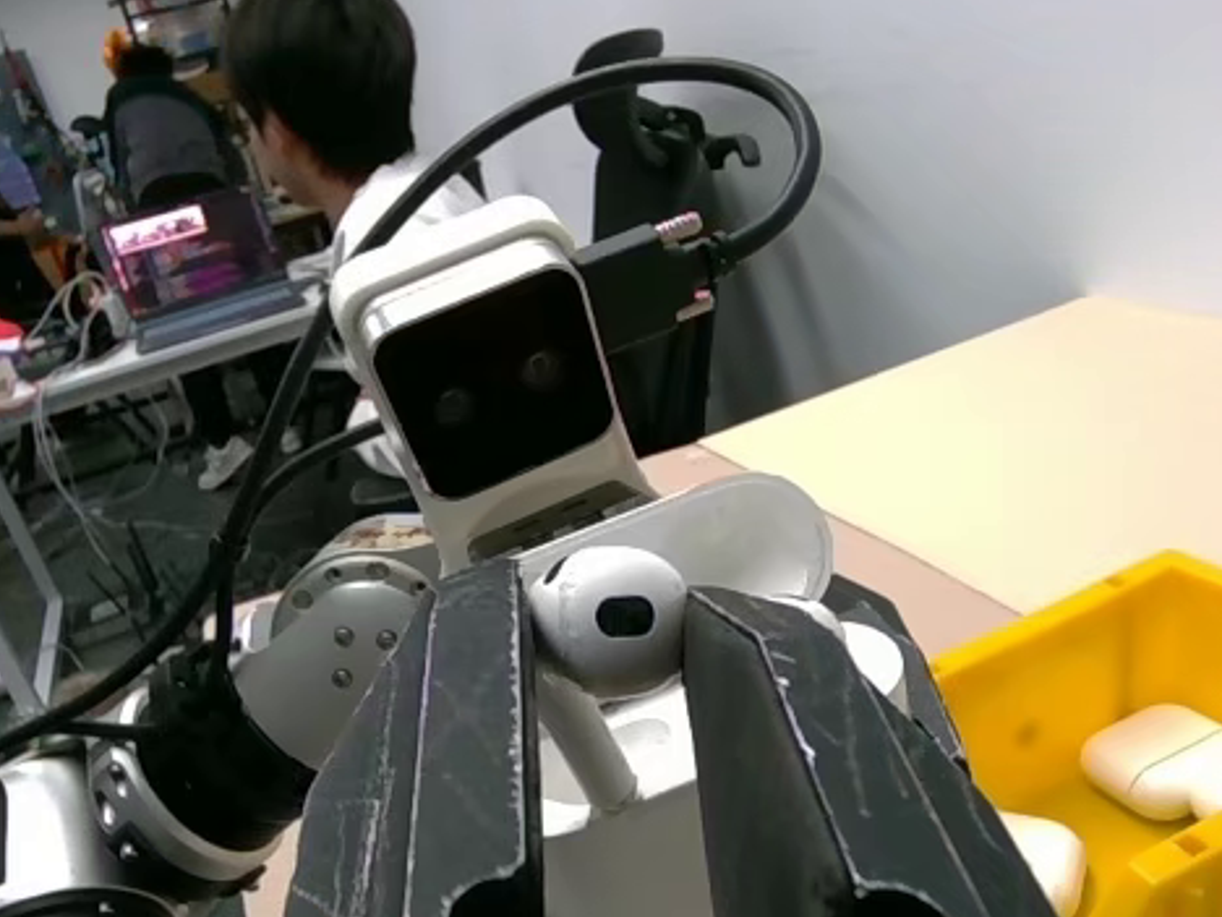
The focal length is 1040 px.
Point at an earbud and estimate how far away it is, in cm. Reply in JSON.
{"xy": [609, 602], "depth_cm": 9.9}
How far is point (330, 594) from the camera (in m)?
0.270
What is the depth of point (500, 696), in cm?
7.1
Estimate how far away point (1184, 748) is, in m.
0.355
